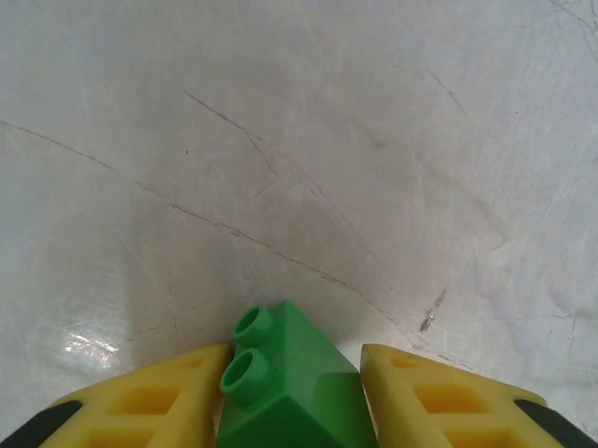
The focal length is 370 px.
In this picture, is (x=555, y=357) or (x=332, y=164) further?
(x=555, y=357)

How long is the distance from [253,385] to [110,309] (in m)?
0.040

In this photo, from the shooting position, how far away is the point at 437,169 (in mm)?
89

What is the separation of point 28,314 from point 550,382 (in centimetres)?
15.2

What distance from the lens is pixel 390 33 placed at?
7.7 centimetres

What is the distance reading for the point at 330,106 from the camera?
0.080m

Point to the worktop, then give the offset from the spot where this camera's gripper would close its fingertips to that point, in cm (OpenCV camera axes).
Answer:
(374, 140), offset (1.8, -5.5, -0.9)

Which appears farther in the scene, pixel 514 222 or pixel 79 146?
pixel 514 222

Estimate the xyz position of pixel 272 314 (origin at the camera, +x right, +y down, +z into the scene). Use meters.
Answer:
(-0.005, 0.022, 0.089)

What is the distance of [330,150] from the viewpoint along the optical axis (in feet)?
0.270

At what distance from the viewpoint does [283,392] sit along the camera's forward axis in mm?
62

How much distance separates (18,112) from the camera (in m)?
0.069

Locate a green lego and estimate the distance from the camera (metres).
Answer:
(291, 383), 0.065 metres

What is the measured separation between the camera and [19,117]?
6.9 cm

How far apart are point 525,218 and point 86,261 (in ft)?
0.361

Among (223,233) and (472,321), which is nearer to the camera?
(223,233)

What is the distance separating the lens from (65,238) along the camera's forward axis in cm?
7.7

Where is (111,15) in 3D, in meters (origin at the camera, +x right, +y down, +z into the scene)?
(-0.034, -0.039, 0.067)
